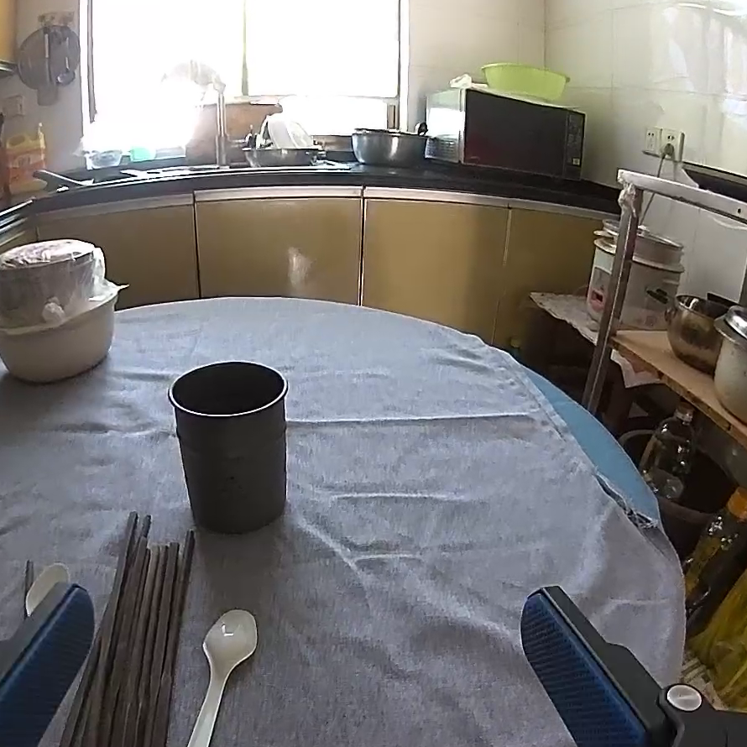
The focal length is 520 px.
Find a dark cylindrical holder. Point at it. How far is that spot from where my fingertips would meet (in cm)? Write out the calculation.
Where the fingertips would meet: at (307, 577), depth ≈ 12.9 cm
Dark cylindrical holder: at (230, 457), depth ≈ 33.9 cm
Forward = object depth − fingertip depth = 33.9 − 12.9 = 21.0 cm
Right of the fingertips ≈ -4.9 cm
Down from the fingertips ≈ -2.2 cm
Distance = √(forward² + right² + down²) = √(21.0² + (-4.9)² + (-2.2)²) = 21.7 cm
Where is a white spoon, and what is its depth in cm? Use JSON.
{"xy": [216, 701], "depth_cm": 25.9}
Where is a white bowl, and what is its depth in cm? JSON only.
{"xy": [52, 348], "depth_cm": 55.1}
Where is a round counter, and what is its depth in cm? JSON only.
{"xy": [463, 516], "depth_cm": 38.8}
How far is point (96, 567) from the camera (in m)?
0.340
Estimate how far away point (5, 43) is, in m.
1.148
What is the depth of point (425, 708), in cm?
25.4
